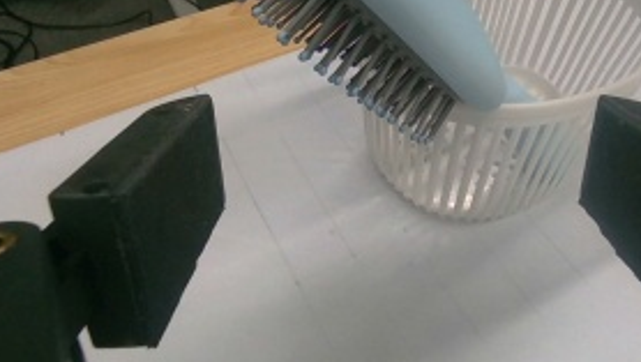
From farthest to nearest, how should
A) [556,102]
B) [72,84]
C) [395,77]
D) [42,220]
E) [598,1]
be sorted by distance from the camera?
[72,84] > [42,220] > [598,1] > [556,102] > [395,77]

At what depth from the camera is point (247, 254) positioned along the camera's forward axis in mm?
253

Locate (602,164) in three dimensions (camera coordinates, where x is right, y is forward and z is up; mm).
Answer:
(55, 92, 3)

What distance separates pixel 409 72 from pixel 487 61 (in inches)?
0.94

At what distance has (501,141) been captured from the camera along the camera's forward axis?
19.4 centimetres

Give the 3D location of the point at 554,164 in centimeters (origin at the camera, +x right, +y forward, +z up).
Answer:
(10.7, 21.7, 0.7)

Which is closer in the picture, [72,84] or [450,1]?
[450,1]

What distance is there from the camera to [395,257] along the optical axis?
0.25 metres

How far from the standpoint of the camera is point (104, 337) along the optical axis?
81 millimetres

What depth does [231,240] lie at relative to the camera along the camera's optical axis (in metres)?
0.26

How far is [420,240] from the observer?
0.25 meters

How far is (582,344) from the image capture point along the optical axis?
21.5 cm

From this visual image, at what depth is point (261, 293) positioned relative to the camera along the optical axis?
24.1 cm

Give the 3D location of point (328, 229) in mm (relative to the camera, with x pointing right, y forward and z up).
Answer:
(5, 258, -24)

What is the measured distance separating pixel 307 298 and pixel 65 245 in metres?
0.17

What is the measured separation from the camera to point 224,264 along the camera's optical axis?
251 millimetres

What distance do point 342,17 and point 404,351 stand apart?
6.13 inches

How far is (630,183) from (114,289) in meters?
0.09

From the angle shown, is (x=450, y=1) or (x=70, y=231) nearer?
(x=70, y=231)

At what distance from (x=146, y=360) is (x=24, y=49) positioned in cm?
143.9

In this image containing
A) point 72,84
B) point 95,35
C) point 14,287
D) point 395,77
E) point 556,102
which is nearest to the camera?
point 14,287

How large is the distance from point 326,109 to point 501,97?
0.16m

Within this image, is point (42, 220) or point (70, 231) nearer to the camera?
point (70, 231)
